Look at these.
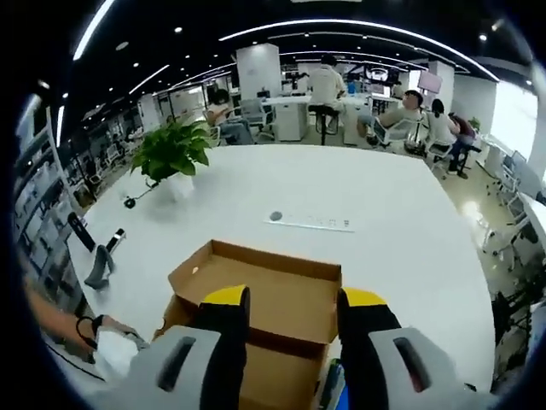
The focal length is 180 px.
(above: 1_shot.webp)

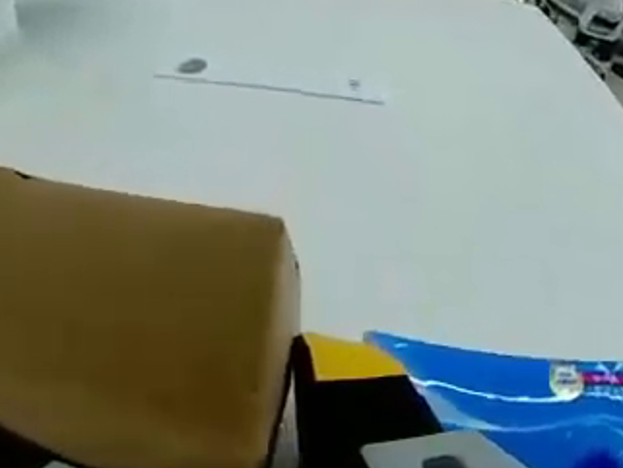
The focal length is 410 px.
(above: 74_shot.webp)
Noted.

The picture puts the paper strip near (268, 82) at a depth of nineteen inches.
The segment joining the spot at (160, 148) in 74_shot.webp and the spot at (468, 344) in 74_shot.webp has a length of thirteen inches.
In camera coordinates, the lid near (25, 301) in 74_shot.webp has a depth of three inches.
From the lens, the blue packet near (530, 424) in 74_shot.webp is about five inches away.
